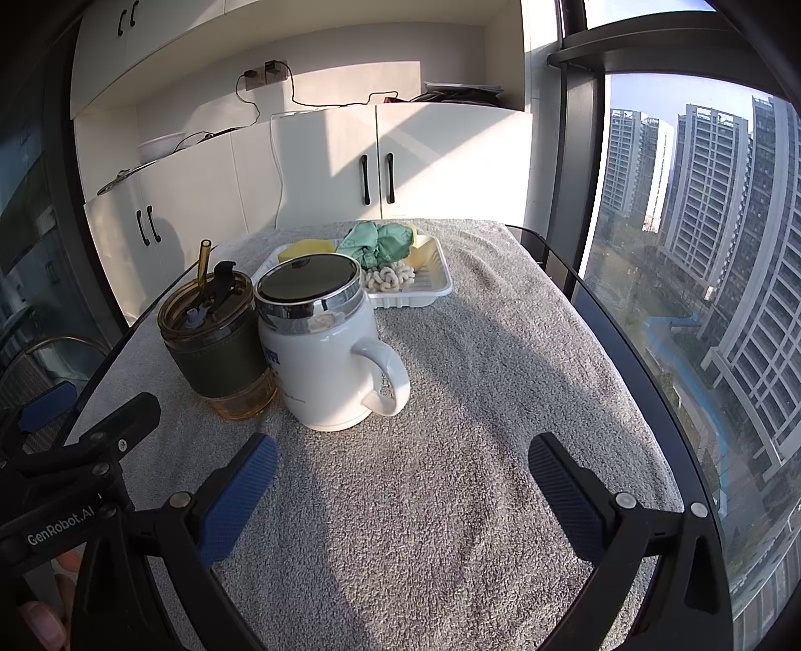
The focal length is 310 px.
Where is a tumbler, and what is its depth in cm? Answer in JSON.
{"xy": [221, 346], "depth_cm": 19.2}
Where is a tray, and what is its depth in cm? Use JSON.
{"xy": [426, 293], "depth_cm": 34.2}
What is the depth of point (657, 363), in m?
0.66
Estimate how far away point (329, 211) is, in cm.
72.6
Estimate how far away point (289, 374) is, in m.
0.20
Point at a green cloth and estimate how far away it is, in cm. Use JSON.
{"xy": [381, 246], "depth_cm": 37.7}
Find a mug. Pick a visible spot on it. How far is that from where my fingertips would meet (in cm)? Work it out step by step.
Where the fingertips would meet: pixel (404, 432), depth ≈ 12.9 cm
Mug: pixel (326, 361), depth ≈ 19.4 cm
Ahead = object depth - fingertip depth = 19.4 - 12.9 = 6.5 cm
Right of the fingertips ≈ -5.0 cm
Down from the fingertips ≈ -2.8 cm
Total distance = √(ahead² + right² + down²) = √(6.5² + (-5.0)² + (-2.8)²) = 8.7 cm
